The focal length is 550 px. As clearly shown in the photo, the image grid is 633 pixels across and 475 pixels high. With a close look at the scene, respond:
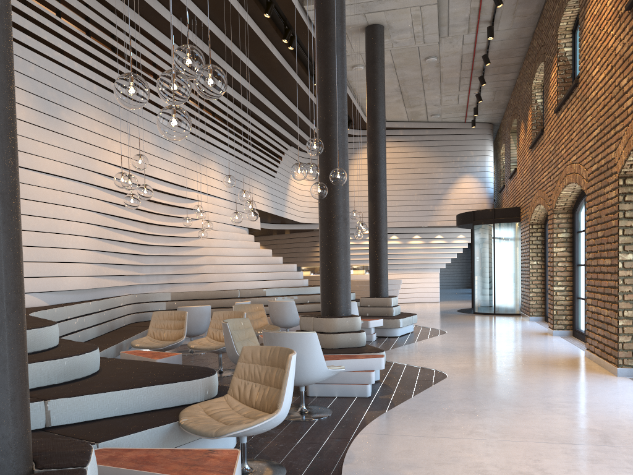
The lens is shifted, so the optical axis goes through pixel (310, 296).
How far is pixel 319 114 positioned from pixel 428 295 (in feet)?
48.0

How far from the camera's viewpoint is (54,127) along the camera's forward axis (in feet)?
22.2

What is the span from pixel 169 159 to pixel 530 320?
8609 mm

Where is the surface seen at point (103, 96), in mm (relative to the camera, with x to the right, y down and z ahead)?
(-2937, -2837, 7748)

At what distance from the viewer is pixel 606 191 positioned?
6451 millimetres

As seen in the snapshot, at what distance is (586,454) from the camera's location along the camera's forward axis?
11.8 ft

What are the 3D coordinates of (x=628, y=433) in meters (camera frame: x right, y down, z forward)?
(2.35, 1.01, 4.03)

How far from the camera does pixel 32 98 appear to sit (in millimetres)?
6413

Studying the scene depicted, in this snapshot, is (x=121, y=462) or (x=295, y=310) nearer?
(x=121, y=462)

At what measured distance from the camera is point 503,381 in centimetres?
595

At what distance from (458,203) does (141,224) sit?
1233cm

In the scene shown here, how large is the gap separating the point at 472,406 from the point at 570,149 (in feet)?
17.3

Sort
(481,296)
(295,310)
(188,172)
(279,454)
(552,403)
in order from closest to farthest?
(279,454)
(552,403)
(295,310)
(188,172)
(481,296)

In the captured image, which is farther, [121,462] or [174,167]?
[174,167]

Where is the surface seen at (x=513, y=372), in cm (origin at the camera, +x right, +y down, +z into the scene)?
(242, 90, 650)

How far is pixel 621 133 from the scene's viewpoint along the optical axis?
19.2ft

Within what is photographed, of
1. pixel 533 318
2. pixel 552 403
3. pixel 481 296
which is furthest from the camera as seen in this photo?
pixel 481 296

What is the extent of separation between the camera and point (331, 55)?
6.37 m

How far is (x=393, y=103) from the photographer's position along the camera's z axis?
1608cm

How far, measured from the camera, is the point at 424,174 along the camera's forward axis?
18.5 meters

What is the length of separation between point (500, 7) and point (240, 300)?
7.54 m

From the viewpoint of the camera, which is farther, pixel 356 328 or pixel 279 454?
pixel 356 328

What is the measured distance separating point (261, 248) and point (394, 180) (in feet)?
20.5
